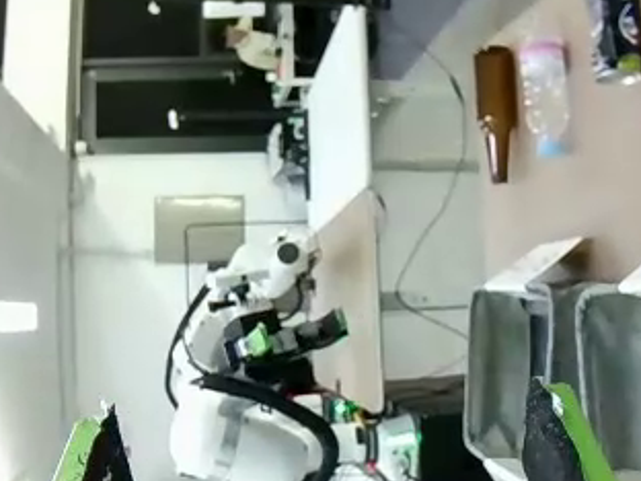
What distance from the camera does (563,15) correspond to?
0.863 m

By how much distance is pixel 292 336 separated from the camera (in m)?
0.816

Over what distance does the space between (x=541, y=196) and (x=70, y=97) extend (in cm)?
507.4

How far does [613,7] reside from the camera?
0.689m

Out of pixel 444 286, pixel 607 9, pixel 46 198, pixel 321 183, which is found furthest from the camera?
pixel 46 198

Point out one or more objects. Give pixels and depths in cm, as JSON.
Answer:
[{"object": "dark printed can", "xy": [617, 23], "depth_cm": 68.7}]

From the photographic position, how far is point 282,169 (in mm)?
5317

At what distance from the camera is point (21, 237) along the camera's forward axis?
440.9 cm

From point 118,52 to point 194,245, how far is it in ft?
5.541

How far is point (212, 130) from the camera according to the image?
5.580m

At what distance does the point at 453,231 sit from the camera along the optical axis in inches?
116.53

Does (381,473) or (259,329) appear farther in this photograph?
(381,473)

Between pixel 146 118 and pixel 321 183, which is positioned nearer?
pixel 321 183

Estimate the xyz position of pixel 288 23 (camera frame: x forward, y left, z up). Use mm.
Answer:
(4634, 196, 1373)

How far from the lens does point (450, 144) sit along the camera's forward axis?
3.040 m

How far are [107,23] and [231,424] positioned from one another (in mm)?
5448

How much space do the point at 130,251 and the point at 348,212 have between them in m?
3.475

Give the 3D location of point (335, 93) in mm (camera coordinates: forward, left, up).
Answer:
(2289, -49, 452)
